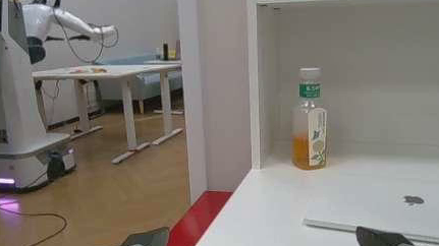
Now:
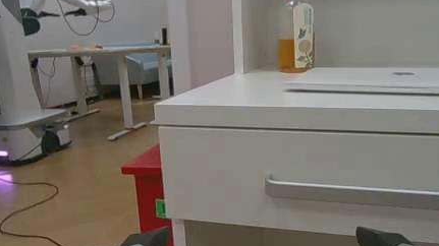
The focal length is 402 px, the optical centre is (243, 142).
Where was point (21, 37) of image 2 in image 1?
[28, 66]
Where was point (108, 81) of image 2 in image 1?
[110, 97]
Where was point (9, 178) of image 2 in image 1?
[17, 208]
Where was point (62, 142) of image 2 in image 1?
[67, 167]
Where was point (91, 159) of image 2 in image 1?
[96, 185]
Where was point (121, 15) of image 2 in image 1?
[122, 30]
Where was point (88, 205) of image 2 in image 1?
[96, 241]
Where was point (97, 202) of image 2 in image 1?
[105, 237]
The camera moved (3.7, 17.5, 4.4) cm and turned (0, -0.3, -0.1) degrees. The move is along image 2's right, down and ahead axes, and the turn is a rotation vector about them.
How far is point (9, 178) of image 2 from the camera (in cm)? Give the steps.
Same point in image 1: (17, 208)
Lens distortion: small
With the camera's turn undone = (17, 208) rotated by (0, 0.3, 0.1) degrees = (20, 207)
Shift in y = 207 - 178 = 29 px
Pixels from centre = 207 - 142 = 65 px
Depth = (focal length * move down - pixels from centre * move ahead) / shift = (402 * 17.5 - 65 * 4.4) / 29 = (7035 - 286) / 29 = 6749 / 29 = 232.7 cm
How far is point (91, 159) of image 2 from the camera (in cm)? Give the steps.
Same point in image 1: (96, 185)
Lens distortion: small
With the camera's turn undone = (96, 185) rotated by (0, 0.3, 0.1) degrees = (98, 185)
Shift in y = 185 - 159 = 26 px
Pixels from centre = 185 - 142 = 43 px
Depth = (focal length * move down - pixels from centre * move ahead) / shift = (402 * 17.5 - 43 * 4.4) / 26 = (7035 - 189.2) / 26 = 6845.8 / 26 = 263.3 cm
